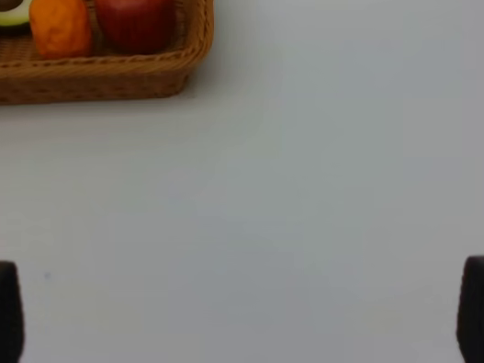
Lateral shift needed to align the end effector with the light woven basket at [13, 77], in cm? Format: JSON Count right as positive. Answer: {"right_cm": -19.1}
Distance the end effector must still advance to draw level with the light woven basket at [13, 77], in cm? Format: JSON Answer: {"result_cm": 38.1}
